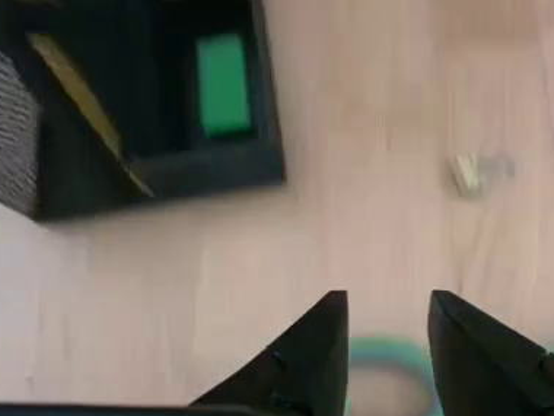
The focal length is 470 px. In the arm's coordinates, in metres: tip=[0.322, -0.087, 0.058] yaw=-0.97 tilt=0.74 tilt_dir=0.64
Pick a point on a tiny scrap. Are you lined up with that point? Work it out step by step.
Tiny scrap: pixel (471, 172)
Spot straight below the gripper: (369, 352)
Error right in the image ≈ 0.042 m
Error up in the image ≈ 0.069 m
Image right, in the arm's axes = (cos(yaw), sin(yaw)) = (cos(-0.97), sin(-0.97)) = (0.565, -0.825)
Image up, in the arm's axes = (-sin(yaw), cos(yaw)) = (0.825, 0.565)
Move = error right × image right + error up × image up = 0.042 × (0.565, -0.825) + 0.069 × (0.825, 0.565) = (0.081, 0.004) m
Goal = tip + move = (0.322, -0.087) + (0.081, 0.004) = (0.403, -0.083) m
Length of the move = √(0.081² + 0.004²) = 0.081 m
Lined up (within 0.02 m)? 0.081 ≥ 0.02, so no
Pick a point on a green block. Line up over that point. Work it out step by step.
Green block: pixel (220, 83)
Spot straight below the gripper: (369, 352)
Error right in the image ≈ -0.060 m
Error up in the image ≈ 0.109 m
Image right, in the arm's axes = (cos(yaw), sin(yaw)) = (cos(-0.97), sin(-0.97)) = (0.565, -0.825)
Image up, in the arm's axes = (-sin(yaw), cos(yaw)) = (0.825, 0.565)
Move = error right × image right + error up × image up = -0.060 × (0.565, -0.825) + 0.109 × (0.825, 0.565) = (0.056, 0.111) m
Goal = tip + move = (0.322, -0.087) + (0.056, 0.111) = (0.378, 0.024) m
Length of the move = √(0.056² + 0.111²) = 0.124 m
Lined up to begin with (within 0.02 m)? 0.124 ≥ 0.02, so no
